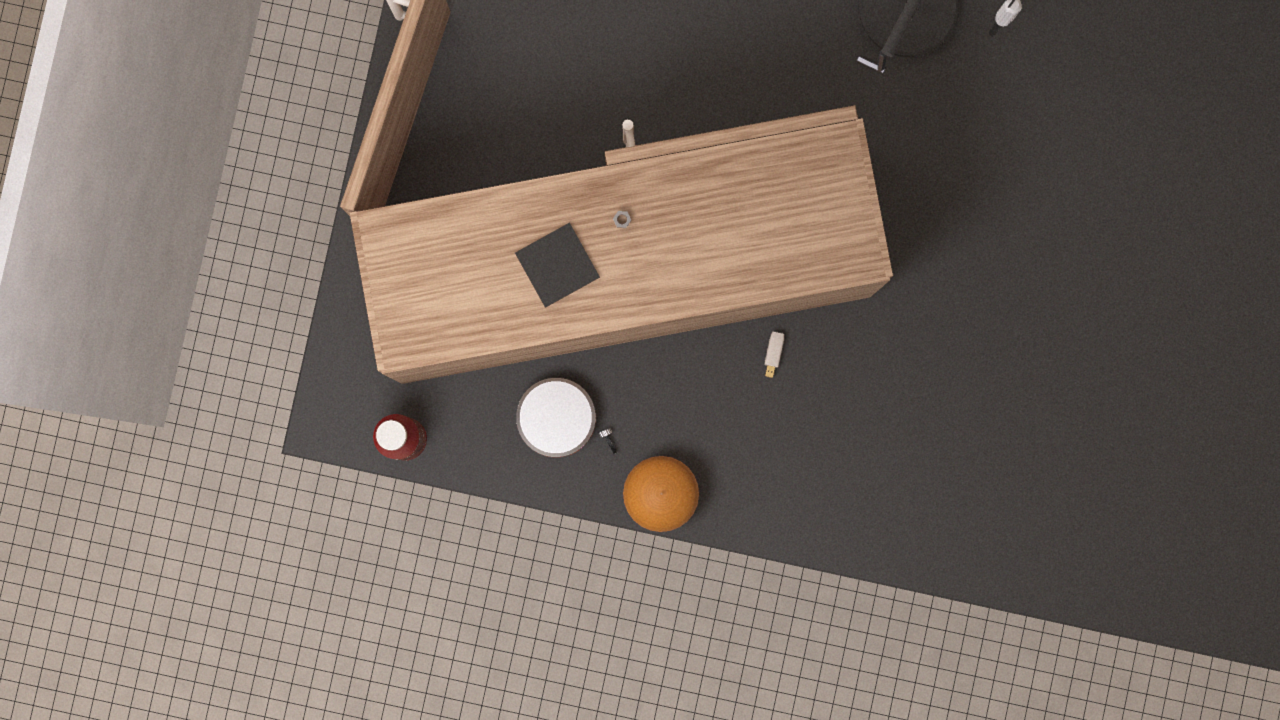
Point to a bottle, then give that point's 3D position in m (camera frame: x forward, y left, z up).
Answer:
[399, 437], at (2.387, 0.245, -0.079)

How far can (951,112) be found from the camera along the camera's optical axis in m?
2.56

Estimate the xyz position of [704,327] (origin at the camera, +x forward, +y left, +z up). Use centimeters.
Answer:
(253.4, -7.0, 3.5)

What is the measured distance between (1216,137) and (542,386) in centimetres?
78.4

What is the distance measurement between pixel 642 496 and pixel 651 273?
26.0 cm

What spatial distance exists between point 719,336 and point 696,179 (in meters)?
0.25

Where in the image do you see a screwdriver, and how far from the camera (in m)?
(1005, 15), 2.379 m

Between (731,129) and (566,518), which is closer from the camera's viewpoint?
(731,129)

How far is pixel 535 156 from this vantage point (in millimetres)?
2554

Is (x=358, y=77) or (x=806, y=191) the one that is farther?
(x=358, y=77)

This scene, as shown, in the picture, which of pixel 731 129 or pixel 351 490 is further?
pixel 351 490

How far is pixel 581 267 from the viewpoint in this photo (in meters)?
2.34

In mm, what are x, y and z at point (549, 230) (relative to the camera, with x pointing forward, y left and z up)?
(2344, 91, 130)

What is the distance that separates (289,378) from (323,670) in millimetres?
420

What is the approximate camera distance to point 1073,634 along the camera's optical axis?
3.34 metres

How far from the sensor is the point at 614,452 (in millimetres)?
2525

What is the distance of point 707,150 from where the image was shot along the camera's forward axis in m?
2.35

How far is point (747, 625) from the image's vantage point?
3.34 m

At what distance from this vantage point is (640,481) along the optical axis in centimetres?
246.5
